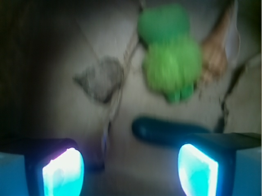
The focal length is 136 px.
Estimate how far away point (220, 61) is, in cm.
9.3
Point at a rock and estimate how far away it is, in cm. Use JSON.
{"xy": [100, 78], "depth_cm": 9.1}
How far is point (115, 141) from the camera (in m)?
0.127
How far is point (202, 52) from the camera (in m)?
0.096
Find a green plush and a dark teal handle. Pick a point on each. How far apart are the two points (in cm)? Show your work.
Green plush: at (170, 61), depth: about 8.8 cm
Dark teal handle: at (168, 128), depth: about 11.1 cm
Offset in the image plane: about 4.9 cm
Depth offset = 11.1 - 8.8 = 2.3 cm
Total distance = sqrt(offset in the image plane^2 + depth offset^2) = sqrt(4.9^2 + 2.3^2) = 5.4 cm
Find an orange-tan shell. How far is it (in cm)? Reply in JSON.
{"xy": [216, 49], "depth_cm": 9.4}
